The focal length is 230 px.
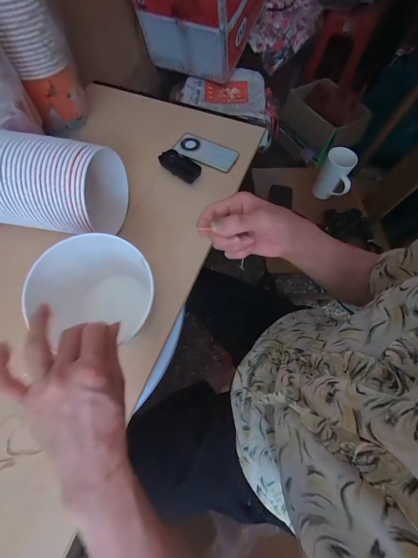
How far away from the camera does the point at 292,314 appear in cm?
49.8

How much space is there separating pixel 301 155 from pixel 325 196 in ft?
2.581

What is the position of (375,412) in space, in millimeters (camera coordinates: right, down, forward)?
(147, 118, 204)

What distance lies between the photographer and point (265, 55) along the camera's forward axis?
1.074m

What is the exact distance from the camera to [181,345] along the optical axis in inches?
40.87

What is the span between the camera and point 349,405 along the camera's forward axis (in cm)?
22.4

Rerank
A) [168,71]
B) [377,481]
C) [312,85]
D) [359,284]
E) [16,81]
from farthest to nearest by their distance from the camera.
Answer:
[312,85]
[168,71]
[16,81]
[359,284]
[377,481]

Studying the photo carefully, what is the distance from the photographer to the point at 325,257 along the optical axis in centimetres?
32.6

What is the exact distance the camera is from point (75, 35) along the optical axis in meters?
0.800

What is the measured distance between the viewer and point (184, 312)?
452mm

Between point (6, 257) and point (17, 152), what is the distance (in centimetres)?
20.8

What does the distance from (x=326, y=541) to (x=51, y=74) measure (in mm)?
874

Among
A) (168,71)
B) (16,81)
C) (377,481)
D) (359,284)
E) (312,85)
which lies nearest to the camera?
(377,481)

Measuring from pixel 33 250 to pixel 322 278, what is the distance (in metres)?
0.551

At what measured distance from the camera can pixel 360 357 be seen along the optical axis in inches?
9.36

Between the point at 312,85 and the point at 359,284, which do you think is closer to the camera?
the point at 359,284

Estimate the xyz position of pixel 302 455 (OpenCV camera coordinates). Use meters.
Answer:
(0.092, 0.175, 0.227)

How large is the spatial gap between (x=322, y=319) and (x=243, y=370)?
0.608ft

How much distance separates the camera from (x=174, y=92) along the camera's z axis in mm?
1119

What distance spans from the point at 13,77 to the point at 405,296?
0.738 m

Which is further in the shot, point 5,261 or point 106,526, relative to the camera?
point 5,261

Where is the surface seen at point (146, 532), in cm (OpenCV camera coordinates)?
(-5.3, 21.3, 19.3)
